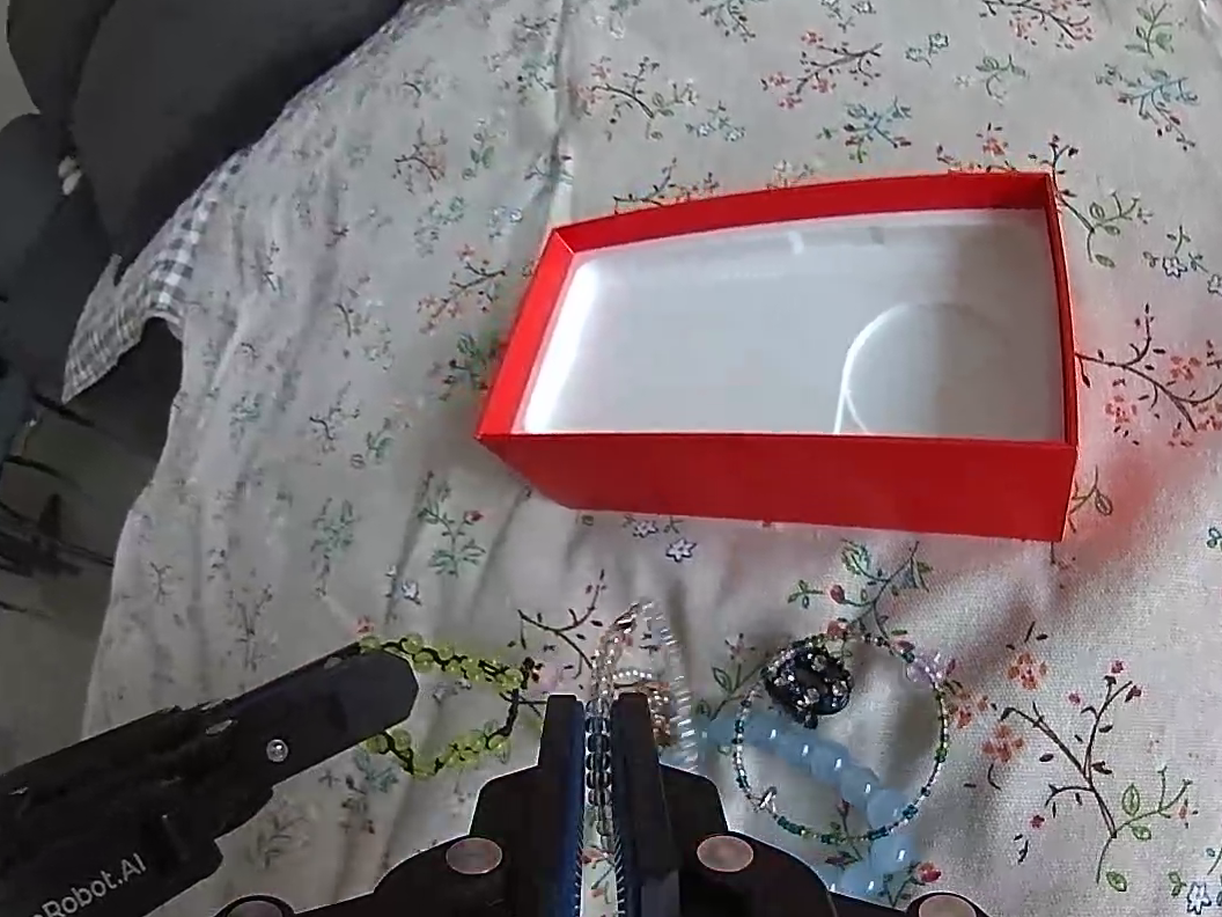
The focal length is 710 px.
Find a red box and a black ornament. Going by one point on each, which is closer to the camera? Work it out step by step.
Red box: pixel (663, 374), depth: about 22.4 cm
Black ornament: pixel (811, 682), depth: about 19.0 cm
Depths: 19.0 < 22.4
Closer to the camera: black ornament
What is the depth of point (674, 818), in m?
0.09
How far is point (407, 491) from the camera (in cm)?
31.3
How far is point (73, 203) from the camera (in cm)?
101.4
